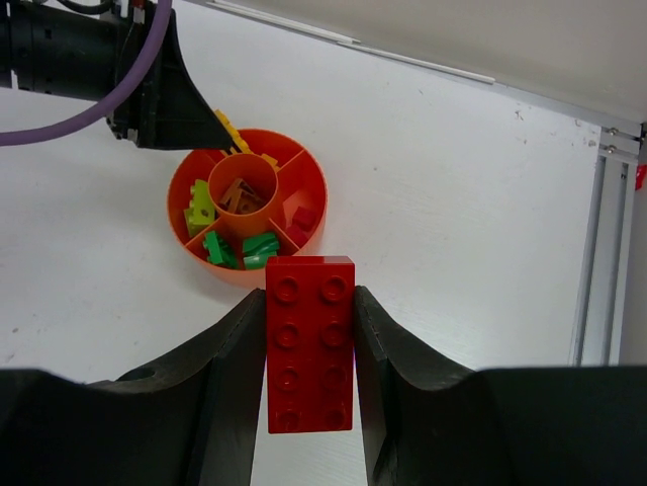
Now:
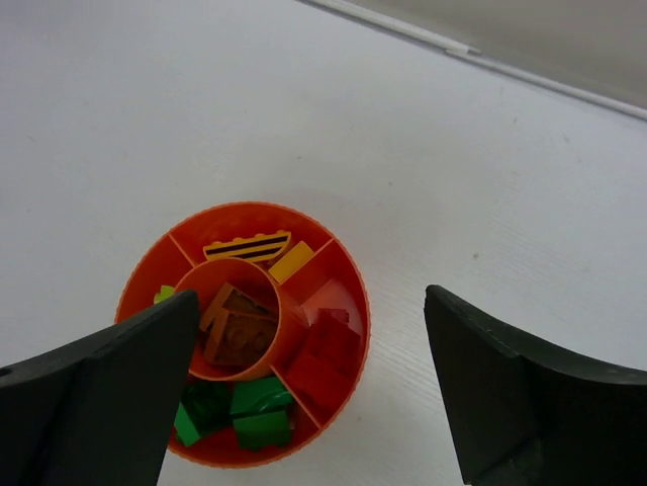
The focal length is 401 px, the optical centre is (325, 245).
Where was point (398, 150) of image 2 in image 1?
[316, 109]
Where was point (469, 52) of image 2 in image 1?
[353, 42]
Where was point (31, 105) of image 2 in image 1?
[19, 102]
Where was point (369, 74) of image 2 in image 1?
[288, 61]
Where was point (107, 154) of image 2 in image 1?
[98, 133]
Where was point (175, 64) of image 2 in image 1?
hidden
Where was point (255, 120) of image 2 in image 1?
[211, 98]
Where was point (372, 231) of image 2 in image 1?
hidden
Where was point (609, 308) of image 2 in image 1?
[455, 186]
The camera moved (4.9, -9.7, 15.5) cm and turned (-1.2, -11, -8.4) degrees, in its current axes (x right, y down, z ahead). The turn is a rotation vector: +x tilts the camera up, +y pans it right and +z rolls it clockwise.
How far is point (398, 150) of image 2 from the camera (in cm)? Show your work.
Match in image 1: (316, 109)
Lens distortion: small
With the camera's turn undone = (316, 109) rotated by (1.2, 11, 8.4) degrees = (415, 103)
Shift in y = 103 − 150 = -47 px
Pixels from centre = 103 − 245 = -142 px
Depth = (focal length × move down − pixels from centre × move ahead) / shift = (401 × (-9.7) − (-142) × 15.5) / (-47) = (-3889.7 − (-2201)) / (-47) = -1688.7 / (-47) = 35.9 cm
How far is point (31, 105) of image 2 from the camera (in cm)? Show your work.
Match in image 1: (19, 102)
Lens distortion: small
With the camera's turn undone = (19, 102) rotated by (1.2, 11, 8.4) degrees = (145, 75)
Shift in x = 145 − 31 = 114 px
Pixels from centre = 145 − 325 = -180 px
Depth = (focal length × move right − pixels from centre × move ahead) / shift = (401 × 4.9 − (-180) × 15.5) / 114 = (1964.9 − (-2790)) / 114 = 4754.9 / 114 = 41.7 cm
